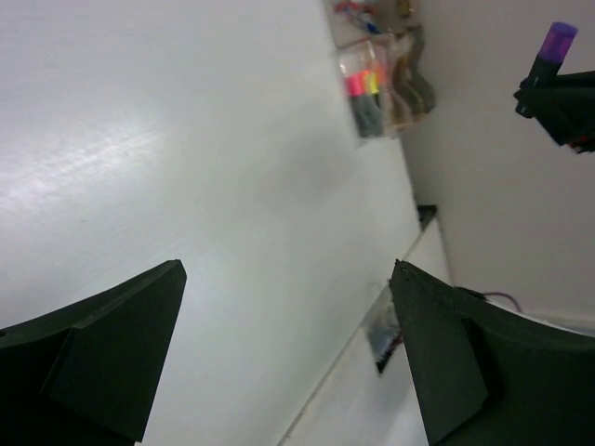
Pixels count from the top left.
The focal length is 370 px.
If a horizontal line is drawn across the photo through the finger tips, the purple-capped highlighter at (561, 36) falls above it.
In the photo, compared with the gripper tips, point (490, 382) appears lower.
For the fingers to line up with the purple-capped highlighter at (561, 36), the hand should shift 270 mm right.
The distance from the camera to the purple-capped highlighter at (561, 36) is 362 mm.
